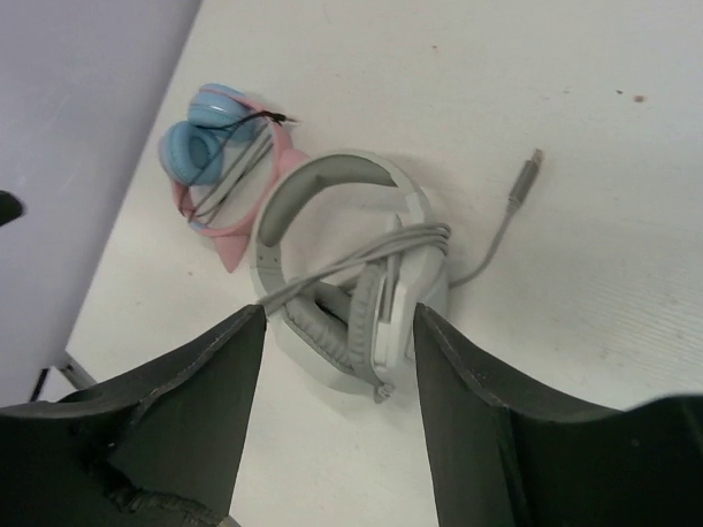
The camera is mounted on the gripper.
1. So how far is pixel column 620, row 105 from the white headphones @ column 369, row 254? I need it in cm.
23.1
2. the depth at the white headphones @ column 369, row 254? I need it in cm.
32.5
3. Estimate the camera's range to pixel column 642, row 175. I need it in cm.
32.7
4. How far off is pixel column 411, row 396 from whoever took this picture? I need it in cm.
38.7
